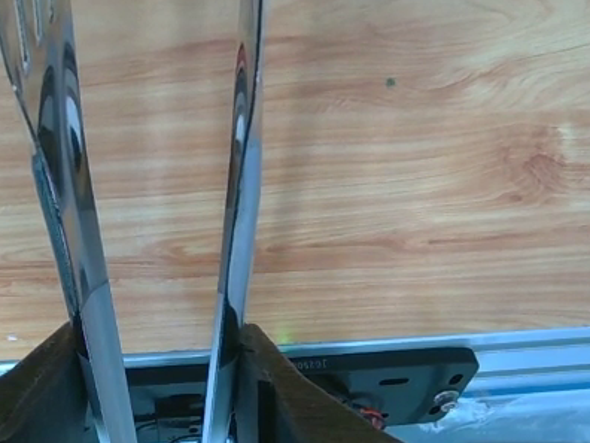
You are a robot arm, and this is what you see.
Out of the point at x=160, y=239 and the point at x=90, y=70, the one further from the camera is the point at x=160, y=239.
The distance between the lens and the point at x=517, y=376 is 38.9 centimetres.
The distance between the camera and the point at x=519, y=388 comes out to 40.1 centimetres.
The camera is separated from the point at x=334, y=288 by 29.0 centimetres.
